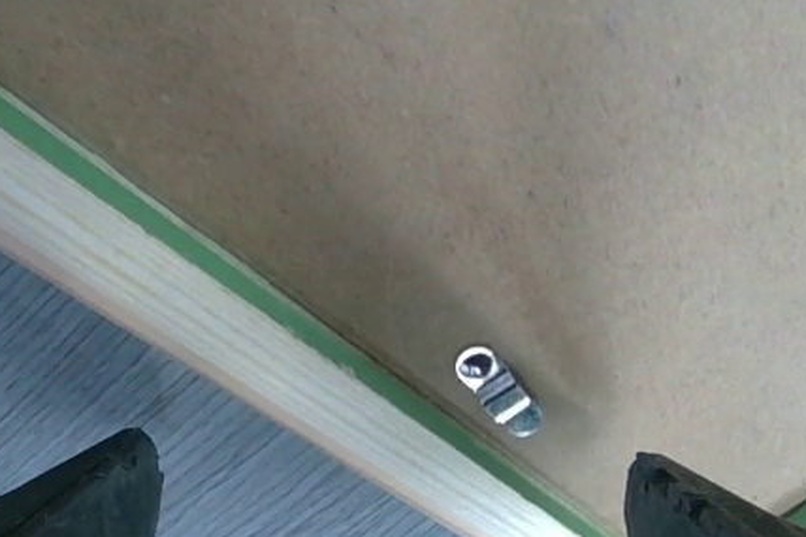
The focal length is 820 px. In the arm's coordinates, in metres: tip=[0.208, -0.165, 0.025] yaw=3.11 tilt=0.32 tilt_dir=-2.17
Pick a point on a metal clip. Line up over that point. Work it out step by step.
Metal clip: at (507, 402)
Where the gripper would land: (388, 444)
Error right in the picture ≈ 0.026 m
Error up in the picture ≈ 0.001 m
Picture right, in the arm's axes = (cos(yaw), sin(yaw)) = (cos(3.11), sin(3.11)) = (-1.000, 0.032)
Picture up, in the arm's axes = (-sin(yaw), cos(yaw)) = (-0.032, -1.000)
Move = error right * picture right + error up * picture up = 0.026 * (-1.000, 0.032) + 0.001 * (-0.032, -1.000) = (-0.026, 0.000) m
New position = tip + move = (0.208, -0.165) + (-0.026, 0.000) = (0.182, -0.165) m
Length of the move = sqrt((-0.026)^2 + 0.000^2) = 0.026 m
Lined up already (within 0.02 m)? 0.026 >= 0.02, so no
